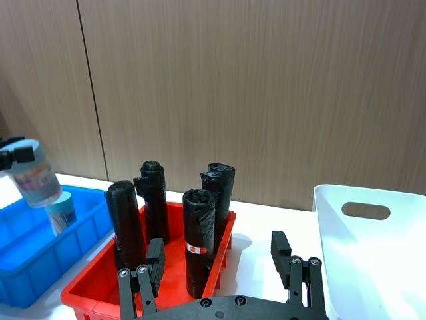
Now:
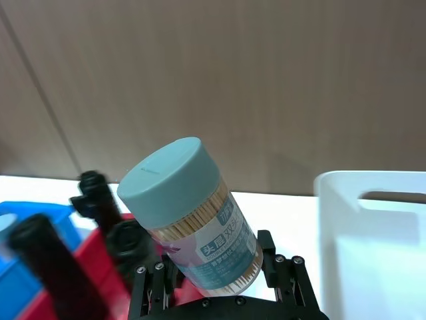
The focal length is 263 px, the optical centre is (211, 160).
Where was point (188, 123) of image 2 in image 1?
[215, 141]
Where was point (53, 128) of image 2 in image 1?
[95, 133]
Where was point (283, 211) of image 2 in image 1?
[282, 219]
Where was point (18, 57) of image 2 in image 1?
[85, 73]
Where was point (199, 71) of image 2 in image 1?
[232, 104]
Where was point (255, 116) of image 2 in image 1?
[269, 142]
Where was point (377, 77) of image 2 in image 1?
[358, 125]
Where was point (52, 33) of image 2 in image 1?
[121, 60]
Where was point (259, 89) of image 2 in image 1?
[275, 123]
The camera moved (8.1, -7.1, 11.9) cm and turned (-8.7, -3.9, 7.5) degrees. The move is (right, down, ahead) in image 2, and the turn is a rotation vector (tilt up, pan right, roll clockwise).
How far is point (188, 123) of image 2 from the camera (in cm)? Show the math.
Match in image 1: (215, 141)
Lens distortion: small
With the camera's turn undone = (215, 141) rotated by (8.7, 3.9, -7.5) degrees = (228, 99)
Shift in x = 228 - 188 = 40 px
Pixels from centre = 228 - 211 = 17 px
Depth = (focal length × move right - pixels from centre × move ahead) / shift = (263 × 8.1 - 17 × 11.9) / 40 = (2130.3 - 202.3) / 40 = 1928 / 40 = 48.2 cm
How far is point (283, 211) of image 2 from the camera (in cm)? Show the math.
Match in image 1: (282, 219)
Lens distortion: small
With the camera's turn undone = (282, 219) rotated by (8.7, 3.9, -7.5) degrees = (305, 168)
Shift in y = 168 - 211 = -43 px
Pixels from centre = 168 - 160 = 8 px
Depth = (focal length × move down - pixels from centre × move ahead) / shift = (263 × (-7.1) - 8 × 11.9) / (-43) = (-1867.3 - 95.2) / (-43) = -1962.5 / (-43) = 45.6 cm
